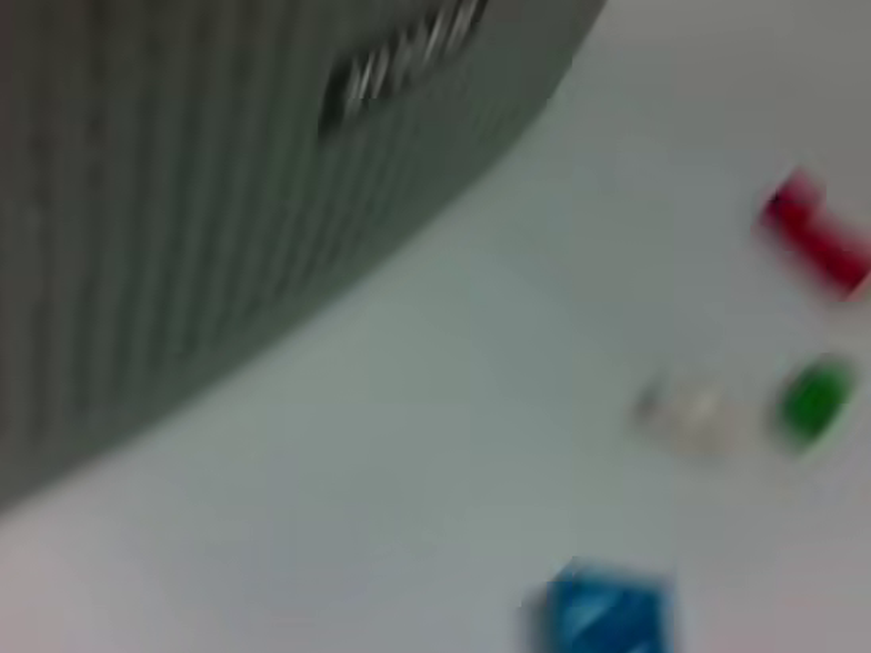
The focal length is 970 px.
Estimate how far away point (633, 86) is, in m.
0.43
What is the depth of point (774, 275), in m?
0.39
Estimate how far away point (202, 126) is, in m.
0.18
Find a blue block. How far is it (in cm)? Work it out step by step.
Pixel: (607, 617)
Edge pixels: (544, 637), (669, 637)
Apparent span = 669 − 544 = 125 px
Physical span ≈ 3.5 cm
Distance = focal length × physical span / apparent span = 970 × 3.5 / 125 = 27.2 cm
